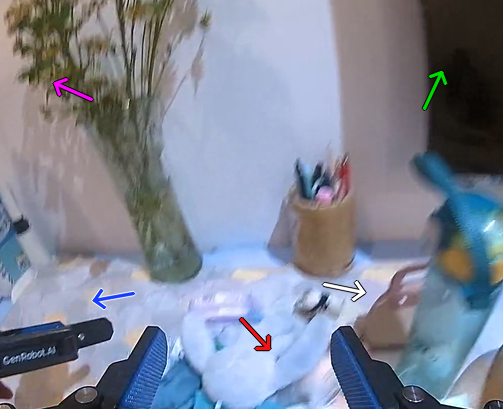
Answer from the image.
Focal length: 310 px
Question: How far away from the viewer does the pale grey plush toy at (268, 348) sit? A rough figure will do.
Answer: Maybe 28 centimetres.

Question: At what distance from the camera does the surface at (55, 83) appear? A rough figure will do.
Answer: 33 centimetres.

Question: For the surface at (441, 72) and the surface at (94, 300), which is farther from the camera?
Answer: Farther: the surface at (94, 300)

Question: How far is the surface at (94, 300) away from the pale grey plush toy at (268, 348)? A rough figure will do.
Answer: I'd say 33 centimetres.

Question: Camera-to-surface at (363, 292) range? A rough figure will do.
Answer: 38 centimetres or so.

